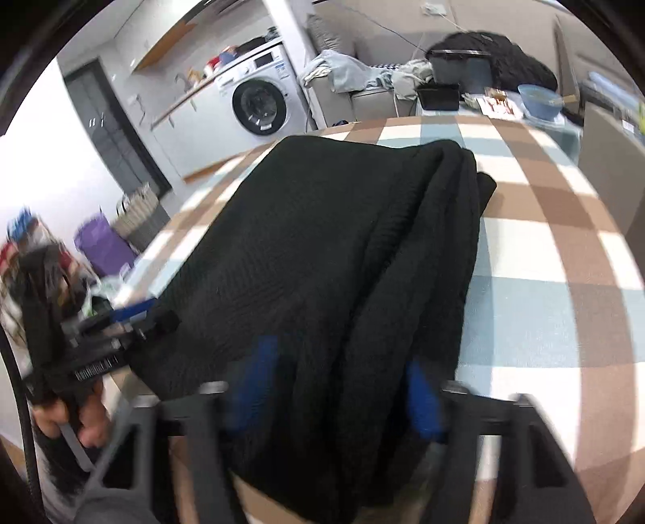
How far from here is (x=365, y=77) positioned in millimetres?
1389

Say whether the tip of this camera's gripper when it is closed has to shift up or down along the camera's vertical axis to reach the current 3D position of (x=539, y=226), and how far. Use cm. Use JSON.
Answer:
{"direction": "up", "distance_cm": 8.9}

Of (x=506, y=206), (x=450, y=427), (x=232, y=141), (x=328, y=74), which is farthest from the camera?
(x=232, y=141)

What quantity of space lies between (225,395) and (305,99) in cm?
238.1

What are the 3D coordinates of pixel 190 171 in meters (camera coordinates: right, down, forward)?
(-2.048, -1.515, 2.910)

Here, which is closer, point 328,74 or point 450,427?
point 450,427

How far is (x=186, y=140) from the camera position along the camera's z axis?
249.0 cm

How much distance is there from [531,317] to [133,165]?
4203mm

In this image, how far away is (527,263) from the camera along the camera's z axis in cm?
17.1

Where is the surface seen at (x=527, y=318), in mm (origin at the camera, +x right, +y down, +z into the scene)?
(147, 31, 143)

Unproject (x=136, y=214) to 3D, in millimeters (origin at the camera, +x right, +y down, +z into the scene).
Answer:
(-1348, -427, 1263)

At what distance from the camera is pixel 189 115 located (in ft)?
7.116

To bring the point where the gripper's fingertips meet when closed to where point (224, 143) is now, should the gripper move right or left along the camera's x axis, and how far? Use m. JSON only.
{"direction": "left", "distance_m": 1.278}

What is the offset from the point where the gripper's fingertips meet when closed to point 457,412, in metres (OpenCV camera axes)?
(0.042, 0.011, -0.060)

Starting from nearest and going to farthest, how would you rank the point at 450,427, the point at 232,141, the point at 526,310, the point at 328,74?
the point at 450,427 → the point at 526,310 → the point at 328,74 → the point at 232,141

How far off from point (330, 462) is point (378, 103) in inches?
74.06

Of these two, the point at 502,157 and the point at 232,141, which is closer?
the point at 502,157

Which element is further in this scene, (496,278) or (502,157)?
(502,157)

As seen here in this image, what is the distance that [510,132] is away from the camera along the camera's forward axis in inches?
12.68

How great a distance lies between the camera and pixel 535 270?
0.163 m

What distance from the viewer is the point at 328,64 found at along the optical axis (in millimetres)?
1272

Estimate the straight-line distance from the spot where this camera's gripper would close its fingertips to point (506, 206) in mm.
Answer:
238

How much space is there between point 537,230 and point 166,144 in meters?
4.020

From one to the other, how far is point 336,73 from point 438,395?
190.5cm

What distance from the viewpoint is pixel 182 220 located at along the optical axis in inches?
18.65

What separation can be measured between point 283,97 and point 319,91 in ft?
1.594

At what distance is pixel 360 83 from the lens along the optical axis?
54.84 inches
